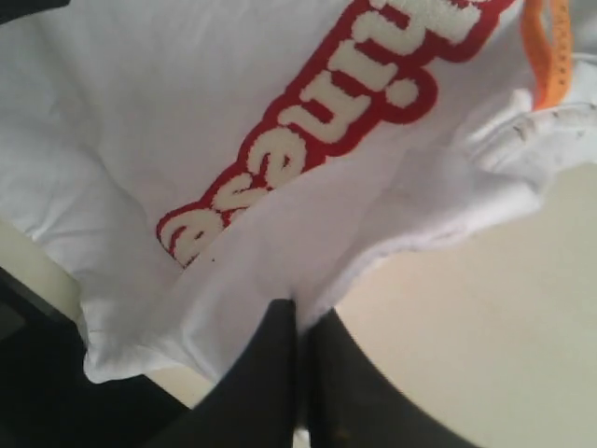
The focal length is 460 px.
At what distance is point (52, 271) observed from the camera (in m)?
0.354

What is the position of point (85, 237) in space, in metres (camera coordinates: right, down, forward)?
(-0.156, 0.023, 0.342)

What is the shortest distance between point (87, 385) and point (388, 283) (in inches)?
9.17

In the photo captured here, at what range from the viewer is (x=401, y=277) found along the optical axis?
0.294 metres

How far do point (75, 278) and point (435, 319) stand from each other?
0.855ft

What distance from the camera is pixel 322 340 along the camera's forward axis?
94 millimetres

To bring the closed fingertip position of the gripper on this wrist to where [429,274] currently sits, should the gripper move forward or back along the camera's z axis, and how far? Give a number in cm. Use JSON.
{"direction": "forward", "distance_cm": 17.1}

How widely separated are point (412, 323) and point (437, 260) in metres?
0.043

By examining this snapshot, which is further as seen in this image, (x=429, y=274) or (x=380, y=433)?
(x=429, y=274)

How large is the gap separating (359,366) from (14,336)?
0.365 m

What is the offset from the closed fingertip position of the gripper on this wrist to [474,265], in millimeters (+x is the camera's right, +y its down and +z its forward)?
(108, 3, 165)

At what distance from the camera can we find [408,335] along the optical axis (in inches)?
11.54

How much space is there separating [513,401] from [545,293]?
2.68 inches

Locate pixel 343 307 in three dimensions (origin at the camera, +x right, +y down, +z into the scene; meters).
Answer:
(0.031, 0.067, 0.302)

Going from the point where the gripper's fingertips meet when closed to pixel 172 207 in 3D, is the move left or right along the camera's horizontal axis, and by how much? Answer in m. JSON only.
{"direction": "left", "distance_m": 0.089}

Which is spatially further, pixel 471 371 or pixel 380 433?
pixel 471 371

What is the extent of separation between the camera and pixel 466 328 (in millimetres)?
285

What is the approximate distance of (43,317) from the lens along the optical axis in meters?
0.353

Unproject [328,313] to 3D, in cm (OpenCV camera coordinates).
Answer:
(0.7, 2.5, 10.6)

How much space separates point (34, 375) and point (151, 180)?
17.7cm

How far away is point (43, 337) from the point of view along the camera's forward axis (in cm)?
35.2

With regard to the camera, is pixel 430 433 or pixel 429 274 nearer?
pixel 430 433

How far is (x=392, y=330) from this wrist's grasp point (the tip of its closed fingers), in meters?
0.191

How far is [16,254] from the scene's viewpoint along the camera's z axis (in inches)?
14.27

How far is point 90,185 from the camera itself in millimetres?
345
